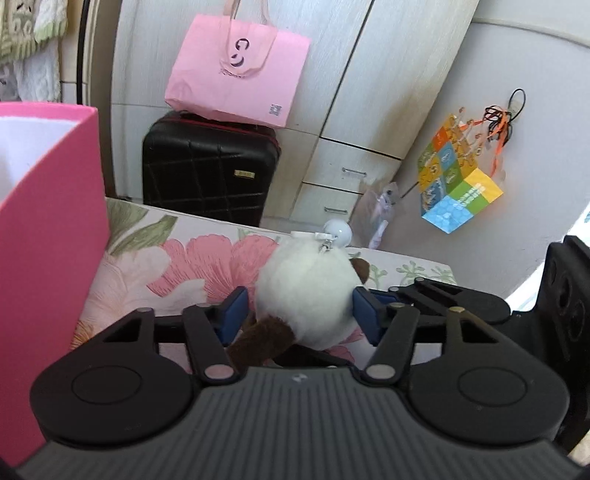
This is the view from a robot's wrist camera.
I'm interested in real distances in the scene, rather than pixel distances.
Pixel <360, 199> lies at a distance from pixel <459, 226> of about 19.3 in.
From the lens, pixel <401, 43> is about 25.8 in away.
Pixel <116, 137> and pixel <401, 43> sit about 37.9 in from each other.
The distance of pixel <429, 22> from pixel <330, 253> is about 34.4 in.
